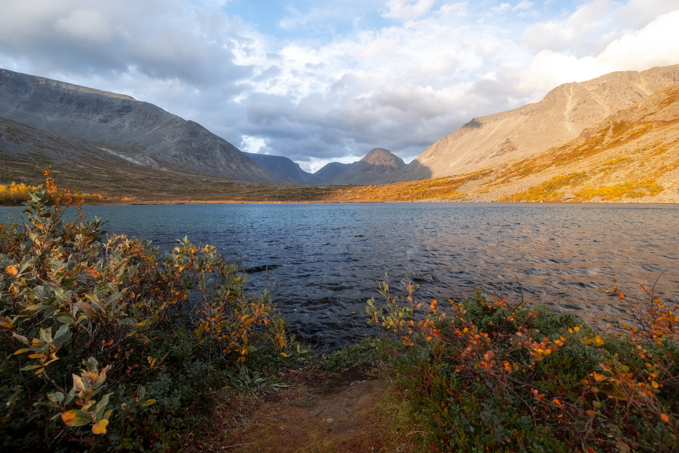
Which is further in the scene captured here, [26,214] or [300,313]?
[300,313]

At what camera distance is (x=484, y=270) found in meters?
20.0

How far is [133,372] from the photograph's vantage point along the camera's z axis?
218 inches

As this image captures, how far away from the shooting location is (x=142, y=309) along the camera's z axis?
26.2ft

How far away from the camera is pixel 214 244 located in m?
31.6

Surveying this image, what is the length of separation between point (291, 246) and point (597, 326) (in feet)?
86.1

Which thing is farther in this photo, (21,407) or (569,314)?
(569,314)

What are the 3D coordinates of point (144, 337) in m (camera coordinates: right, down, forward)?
(-4.13, 2.35, 5.71)

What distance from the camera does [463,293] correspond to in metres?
15.8

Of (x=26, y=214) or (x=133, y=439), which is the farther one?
(x=26, y=214)

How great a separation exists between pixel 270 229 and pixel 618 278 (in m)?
42.3

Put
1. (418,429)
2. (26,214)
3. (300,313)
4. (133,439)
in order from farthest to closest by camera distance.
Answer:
(300,313) > (26,214) > (418,429) > (133,439)

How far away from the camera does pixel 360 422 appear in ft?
19.0

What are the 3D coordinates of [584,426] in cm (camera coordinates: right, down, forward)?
(350, 286, 397)

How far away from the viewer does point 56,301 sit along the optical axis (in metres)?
4.13

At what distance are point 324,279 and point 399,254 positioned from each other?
9.58 m

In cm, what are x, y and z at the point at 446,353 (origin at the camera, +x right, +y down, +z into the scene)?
(255, 304, 655)

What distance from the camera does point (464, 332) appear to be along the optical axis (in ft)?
20.4

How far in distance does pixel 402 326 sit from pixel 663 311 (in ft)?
20.2

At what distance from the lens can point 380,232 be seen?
41.9m

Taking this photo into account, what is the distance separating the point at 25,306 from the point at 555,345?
9.12 metres

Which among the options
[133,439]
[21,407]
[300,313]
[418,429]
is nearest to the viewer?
[21,407]

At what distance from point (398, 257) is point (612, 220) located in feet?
145
